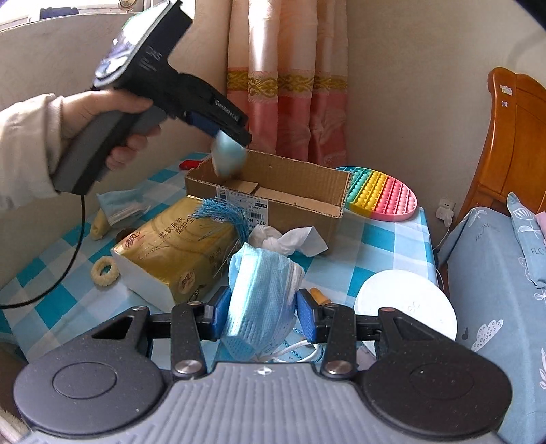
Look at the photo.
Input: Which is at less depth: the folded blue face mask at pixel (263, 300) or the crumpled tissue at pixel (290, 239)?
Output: The folded blue face mask, by the look of it.
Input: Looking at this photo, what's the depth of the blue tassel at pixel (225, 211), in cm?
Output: About 28.2cm.
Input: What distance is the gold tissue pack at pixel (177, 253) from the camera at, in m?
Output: About 0.234m.
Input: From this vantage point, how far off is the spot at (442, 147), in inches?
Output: Its depth is about 34.3in.
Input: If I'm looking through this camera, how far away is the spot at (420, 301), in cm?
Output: Looks like 18.5cm.
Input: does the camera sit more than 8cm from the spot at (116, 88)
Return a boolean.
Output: True
